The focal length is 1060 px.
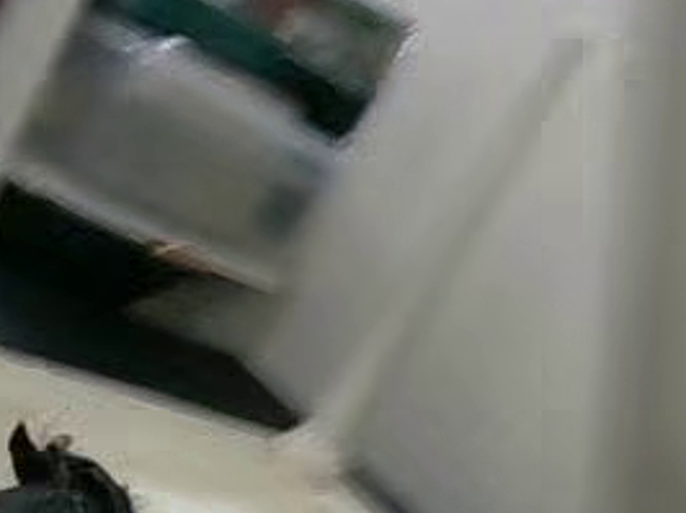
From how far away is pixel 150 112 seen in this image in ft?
2.91

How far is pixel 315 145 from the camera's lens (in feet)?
3.27

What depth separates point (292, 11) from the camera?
111.0 centimetres

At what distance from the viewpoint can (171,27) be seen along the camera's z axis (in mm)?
937

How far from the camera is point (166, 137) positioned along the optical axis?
902 millimetres

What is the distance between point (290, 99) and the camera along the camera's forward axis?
1019mm

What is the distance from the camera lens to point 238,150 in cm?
94.5

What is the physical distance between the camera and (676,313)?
0.11 meters

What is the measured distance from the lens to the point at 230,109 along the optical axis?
92.5 cm
